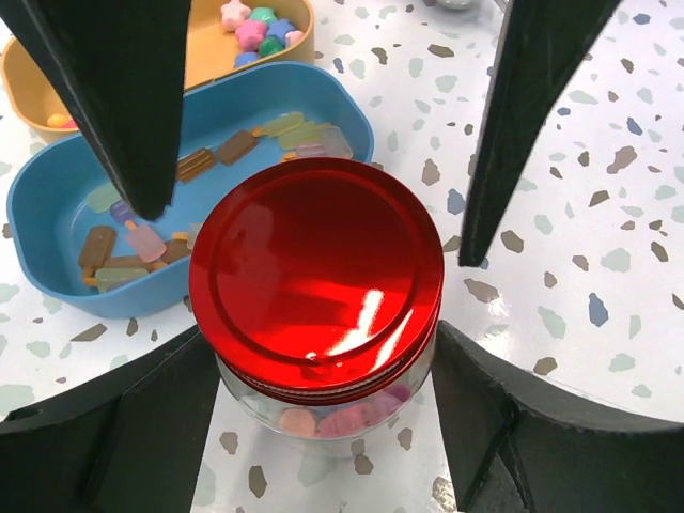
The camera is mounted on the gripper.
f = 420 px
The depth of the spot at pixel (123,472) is 0.08 meters.
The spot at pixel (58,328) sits 0.23 meters from the camera.
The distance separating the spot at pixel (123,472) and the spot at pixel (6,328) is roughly 0.20 meters.
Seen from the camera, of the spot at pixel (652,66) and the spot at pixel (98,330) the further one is the spot at pixel (652,66).
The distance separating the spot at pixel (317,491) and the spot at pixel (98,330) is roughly 0.14 meters.
